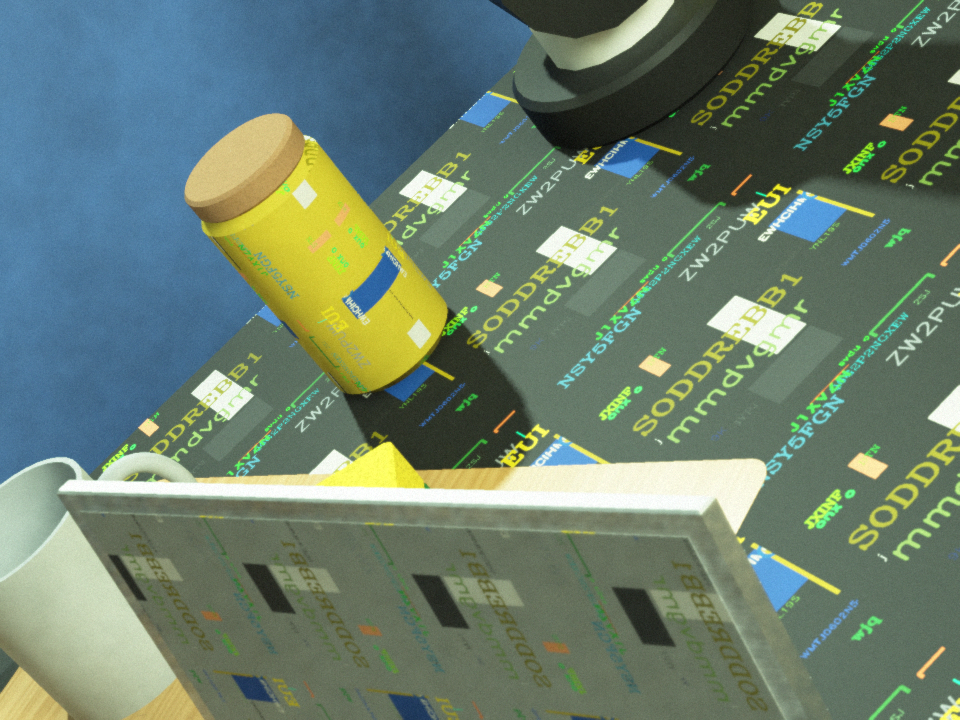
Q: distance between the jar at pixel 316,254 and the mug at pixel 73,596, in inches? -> About 8.2 inches.
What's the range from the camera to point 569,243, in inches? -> I'd estimate 50.3 inches.
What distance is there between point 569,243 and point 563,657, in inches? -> My estimate is 20.7 inches.
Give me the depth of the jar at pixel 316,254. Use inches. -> I'd estimate 48.3 inches.
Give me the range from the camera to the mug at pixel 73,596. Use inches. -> About 45.7 inches.
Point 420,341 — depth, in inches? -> 49.9 inches, roughly.
